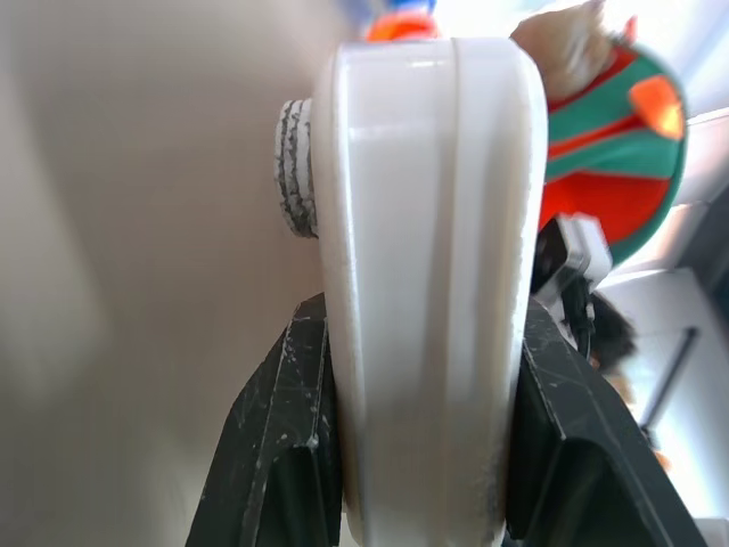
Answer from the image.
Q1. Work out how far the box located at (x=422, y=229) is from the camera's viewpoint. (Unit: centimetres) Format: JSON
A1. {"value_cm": 5.7}

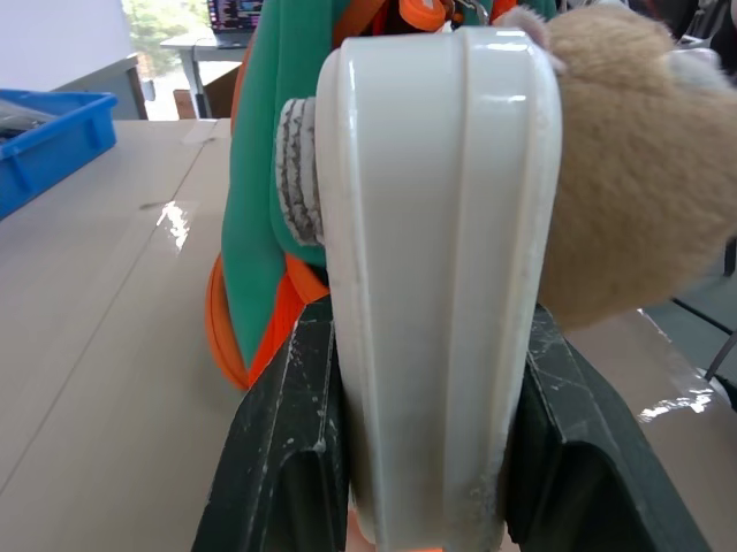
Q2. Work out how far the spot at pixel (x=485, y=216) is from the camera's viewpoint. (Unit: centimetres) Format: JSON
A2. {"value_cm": 5.5}

